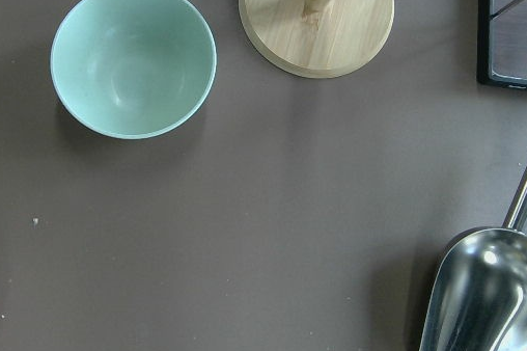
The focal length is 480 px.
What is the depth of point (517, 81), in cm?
44.8
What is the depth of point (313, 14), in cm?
45.5
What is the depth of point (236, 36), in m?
0.46
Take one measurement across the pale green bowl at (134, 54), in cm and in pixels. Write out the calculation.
Physical size ≈ 13.3 cm
Opposite edges: (51, 60), (215, 60)
Size in the image = 215 − 51 = 164 px
